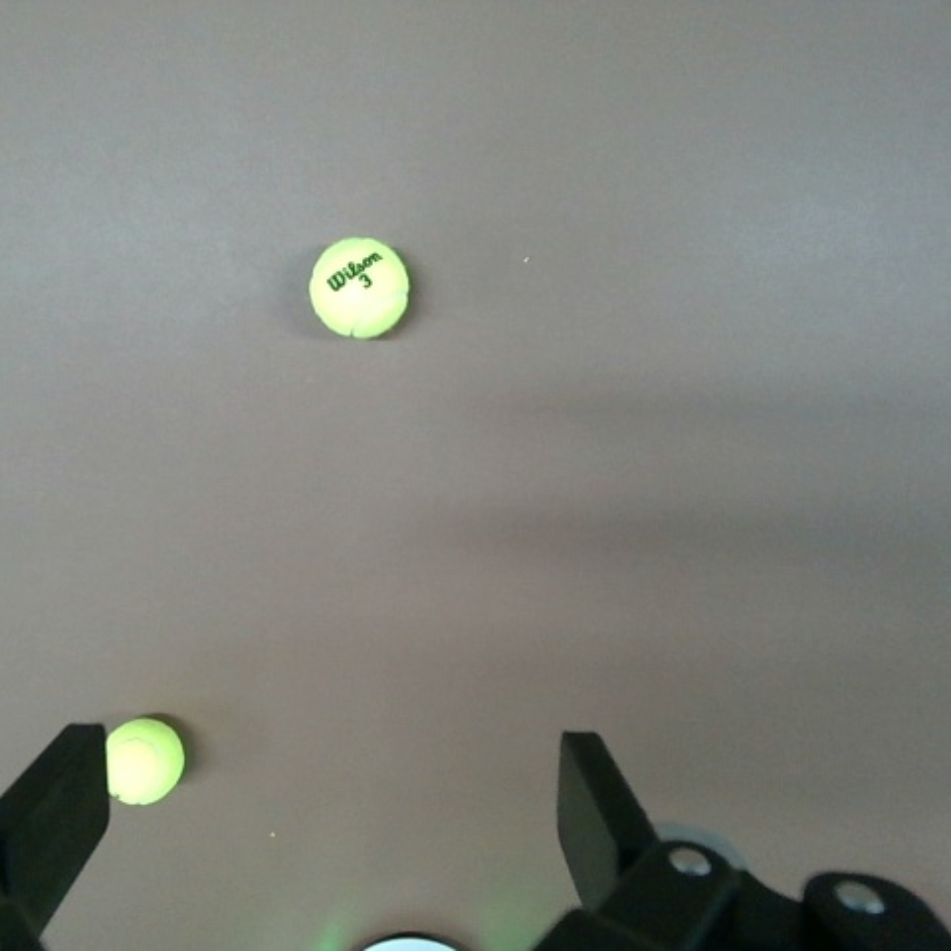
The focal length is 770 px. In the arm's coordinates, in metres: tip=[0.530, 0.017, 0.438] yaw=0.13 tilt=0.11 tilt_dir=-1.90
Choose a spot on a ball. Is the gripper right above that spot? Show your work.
Ball: pixel (361, 286)
Where the gripper would land: (396, 459)
Offset right in the image ≈ -0.020 m
Offset up in the image ≈ 0.128 m
Image right, in the arm's axes = (cos(yaw), sin(yaw)) = (cos(0.13), sin(0.13)) = (0.992, 0.130)
Image up, in the arm's axes = (-sin(yaw), cos(yaw)) = (-0.130, 0.992)
Move = offset right × image right + offset up × image up = -0.020 × (0.992, 0.130) + 0.128 × (-0.130, 0.992) = (-0.036, 0.124) m
Target = tip + move = (0.530, 0.017) + (-0.036, 0.124) = (0.494, 0.141) m
Length of the move = √((-0.036)² + 0.124²) = 0.129 m
Lined up (within 0.02 m)? 0.129 ≥ 0.02, so no
